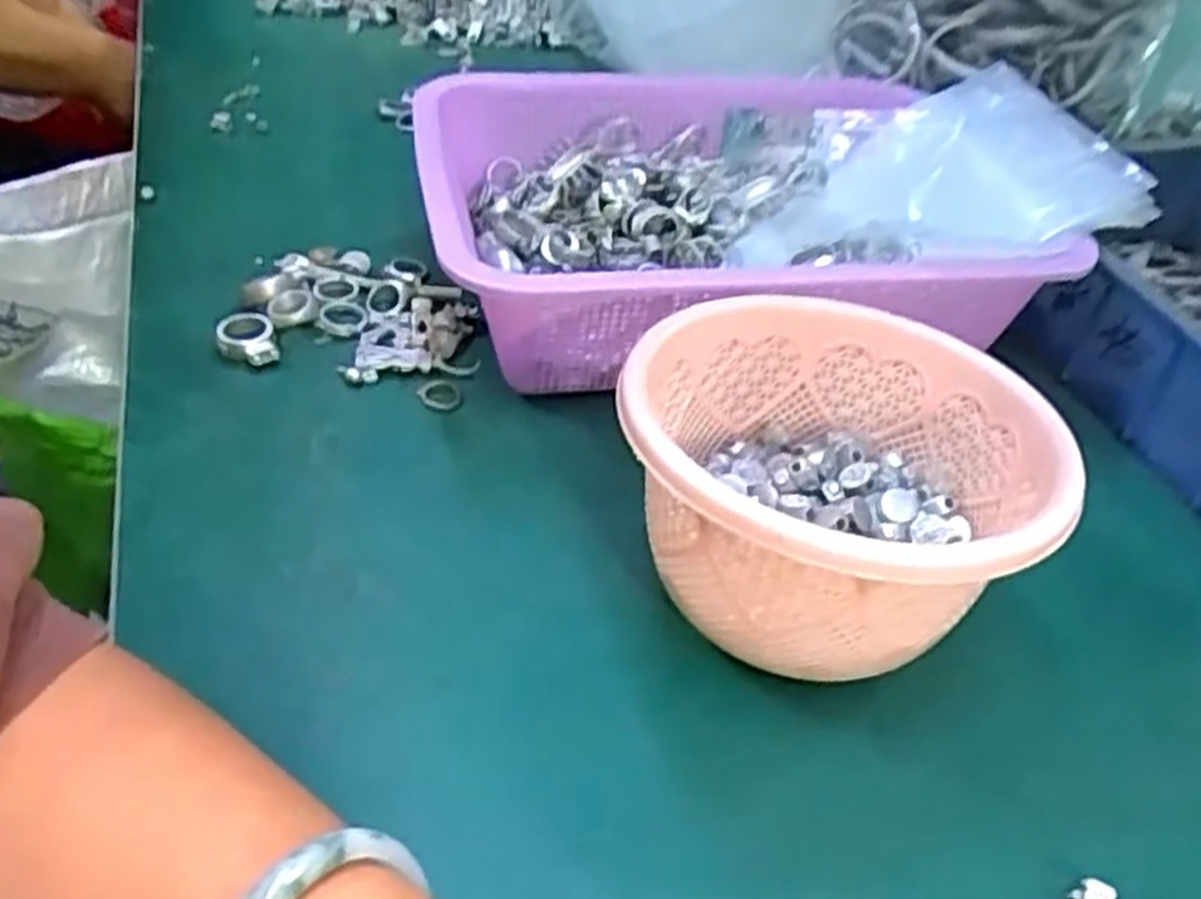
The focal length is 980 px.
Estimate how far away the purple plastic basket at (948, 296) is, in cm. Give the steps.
Opposite edges: (429, 240), (1095, 240)
Actual size ~ 34.6 cm
Apparent size = 1095 - 429 = 666 px
Distance from the camera = focal length * actual size / apparent size = 980 * 34.6 / 666 = 50.9 cm
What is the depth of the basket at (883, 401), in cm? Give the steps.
Opposite edges: (644, 488), (1085, 488)
Actual size ~ 15.8 cm
Apparent size = 1085 - 644 = 441 px
Distance from the camera = focal length * actual size / apparent size = 980 * 15.8 / 441 = 35.1 cm
